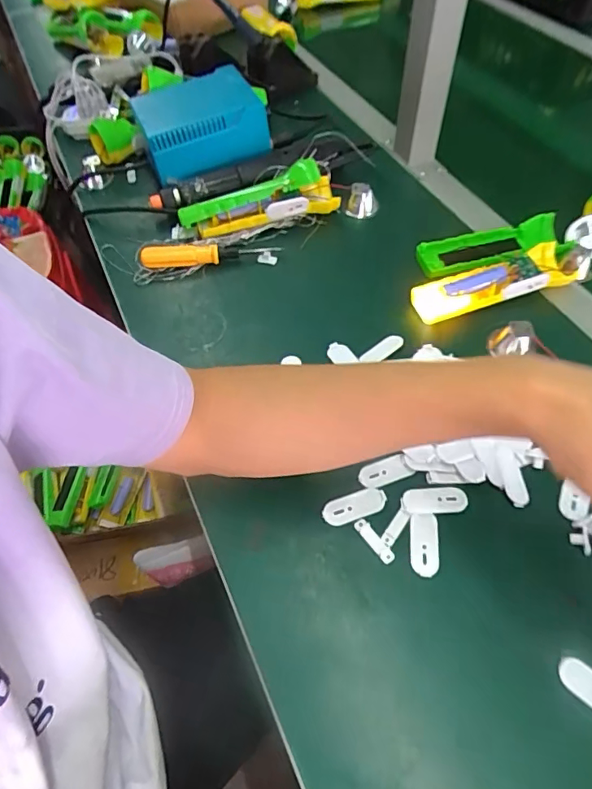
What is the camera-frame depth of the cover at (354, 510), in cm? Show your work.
Opposite edges: (323, 518), (385, 495)
Physical span across the line of sight ≈ 5.2 cm
Span in the image = √((385 - 323)² + (518 - 495)²) = 66 px
Focal length ≈ 500 px
Depth = focal length × physical span / span in the image = 500 × 5.2 / 66 = 39.4 cm
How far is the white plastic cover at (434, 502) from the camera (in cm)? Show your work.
Opposite edges: (400, 502), (467, 499)
Physical span across the line of sight ≈ 5.1 cm
Span in the image = √((467 - 400)² + (502 - 499)²) = 67 px
Depth = focal length × physical span / span in the image = 500 × 5.1 / 67 = 38.1 cm
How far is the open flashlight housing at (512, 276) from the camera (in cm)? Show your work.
Opposite edges: (410, 290), (591, 246)
Physical span across the line of sight ≈ 19.2 cm
Span in the image = √((591 - 410)² + (290 - 246)²) = 186 px
Depth = focal length × physical span / span in the image = 500 × 19.2 / 186 = 51.6 cm
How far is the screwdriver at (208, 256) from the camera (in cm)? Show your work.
Opposite edges: (137, 254), (279, 251)
Physical span across the line of sight ≈ 15.3 cm
Span in the image = √((279 - 137)² + (254 - 251)²) = 142 px
Depth = focal length × physical span / span in the image = 500 × 15.3 / 142 = 53.9 cm
